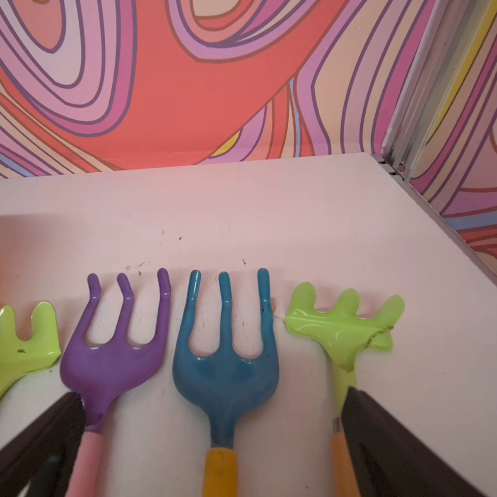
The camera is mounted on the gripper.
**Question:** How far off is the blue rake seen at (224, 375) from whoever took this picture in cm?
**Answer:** 18.4 cm.

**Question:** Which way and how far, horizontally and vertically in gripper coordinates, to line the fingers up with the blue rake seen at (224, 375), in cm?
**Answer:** Right 0.3 cm and down 6.4 cm.

